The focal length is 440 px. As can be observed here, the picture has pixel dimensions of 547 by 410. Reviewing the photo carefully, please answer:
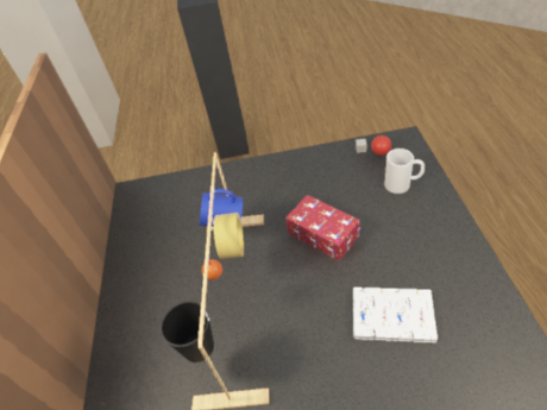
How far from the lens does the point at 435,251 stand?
112.0 centimetres

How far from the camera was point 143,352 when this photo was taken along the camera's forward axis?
1.042 meters

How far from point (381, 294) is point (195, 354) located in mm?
455

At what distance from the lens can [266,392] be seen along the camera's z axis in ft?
3.056

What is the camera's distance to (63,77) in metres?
2.540

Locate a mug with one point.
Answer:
[220,206]

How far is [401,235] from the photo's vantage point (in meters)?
1.166

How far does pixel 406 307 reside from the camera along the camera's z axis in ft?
3.321

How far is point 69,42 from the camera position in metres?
2.523

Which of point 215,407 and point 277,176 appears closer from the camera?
point 215,407

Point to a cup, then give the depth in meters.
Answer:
(187, 330), 0.901 meters

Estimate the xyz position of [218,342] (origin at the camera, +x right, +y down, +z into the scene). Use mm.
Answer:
(-126, 319, 1033)

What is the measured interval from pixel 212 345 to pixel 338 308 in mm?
326

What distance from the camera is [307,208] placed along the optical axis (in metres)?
1.183

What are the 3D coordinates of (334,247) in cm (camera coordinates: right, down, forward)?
(15.6, 10.8, 110.9)

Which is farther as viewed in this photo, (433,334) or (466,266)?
(466,266)

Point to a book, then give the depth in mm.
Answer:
[394,315], 1003 mm

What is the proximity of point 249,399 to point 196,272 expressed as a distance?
1.199 ft

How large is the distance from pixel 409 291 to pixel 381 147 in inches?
19.30
